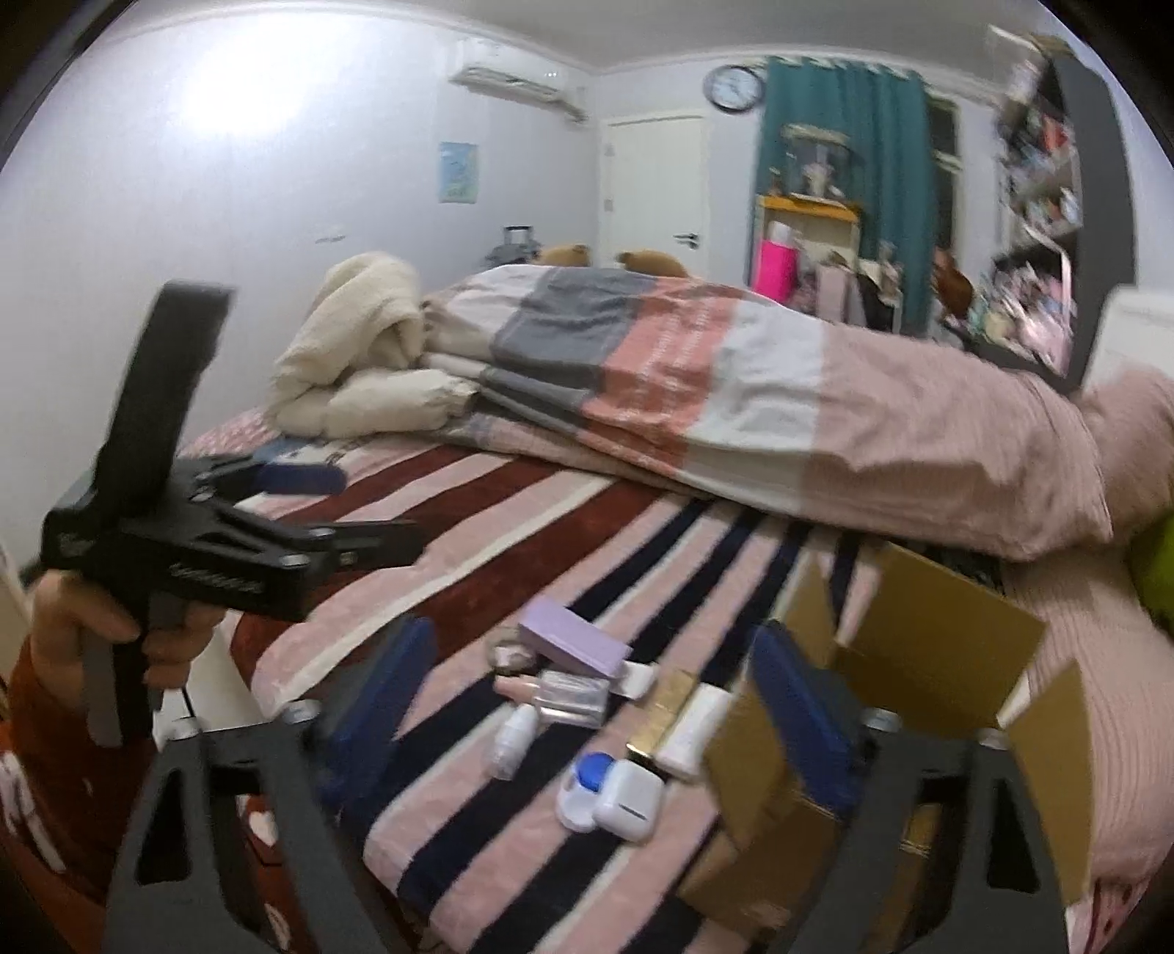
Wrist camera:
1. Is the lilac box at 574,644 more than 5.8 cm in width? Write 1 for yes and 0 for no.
0
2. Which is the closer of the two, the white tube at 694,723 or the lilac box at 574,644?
the white tube
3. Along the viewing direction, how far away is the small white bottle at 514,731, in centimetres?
28.7 cm
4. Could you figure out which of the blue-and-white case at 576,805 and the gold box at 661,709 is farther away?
the gold box
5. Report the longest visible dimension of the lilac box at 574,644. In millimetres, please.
90 mm
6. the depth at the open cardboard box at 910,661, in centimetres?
21.2 cm
